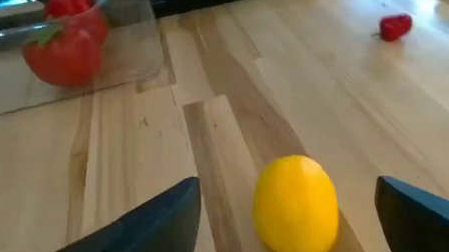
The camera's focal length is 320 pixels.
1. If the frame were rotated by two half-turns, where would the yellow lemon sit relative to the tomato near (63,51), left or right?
right
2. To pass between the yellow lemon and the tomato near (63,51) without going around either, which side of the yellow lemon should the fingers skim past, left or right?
left
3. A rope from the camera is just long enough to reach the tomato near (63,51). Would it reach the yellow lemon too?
yes
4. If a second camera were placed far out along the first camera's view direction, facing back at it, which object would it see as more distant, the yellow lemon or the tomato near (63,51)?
the yellow lemon
